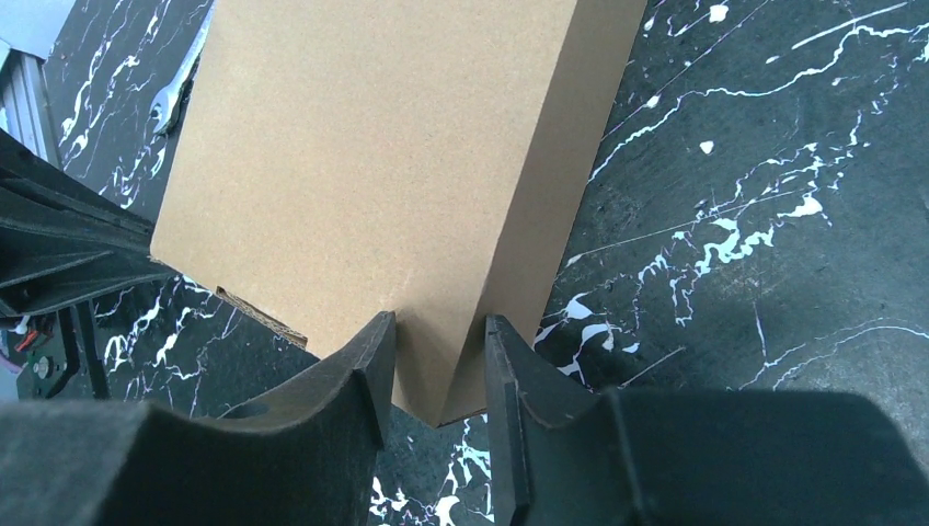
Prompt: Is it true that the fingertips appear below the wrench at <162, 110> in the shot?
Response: Yes

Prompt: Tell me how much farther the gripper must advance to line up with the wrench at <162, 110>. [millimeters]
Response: 244 mm

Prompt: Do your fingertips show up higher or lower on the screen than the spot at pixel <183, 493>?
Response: Higher

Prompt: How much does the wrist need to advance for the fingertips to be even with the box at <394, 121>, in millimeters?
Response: 57 mm

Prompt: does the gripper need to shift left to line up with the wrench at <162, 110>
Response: Yes

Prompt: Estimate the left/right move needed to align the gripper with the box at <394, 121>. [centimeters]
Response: 1.5 cm to the left

